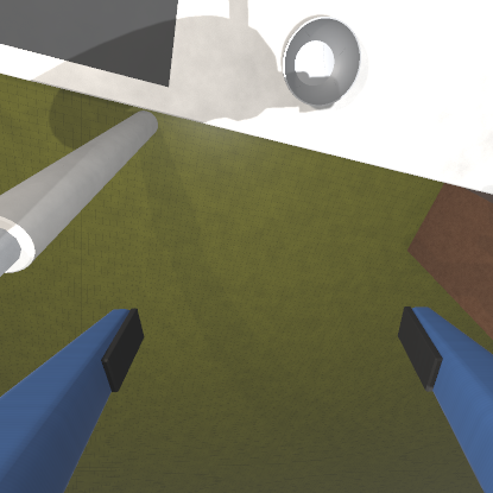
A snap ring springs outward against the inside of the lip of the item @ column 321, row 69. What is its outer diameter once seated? 8.1 cm.
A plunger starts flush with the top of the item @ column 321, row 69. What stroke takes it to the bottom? 3.1 cm.
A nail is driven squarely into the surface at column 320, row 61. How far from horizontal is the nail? 90°.
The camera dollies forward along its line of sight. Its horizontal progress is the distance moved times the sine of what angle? 33°.
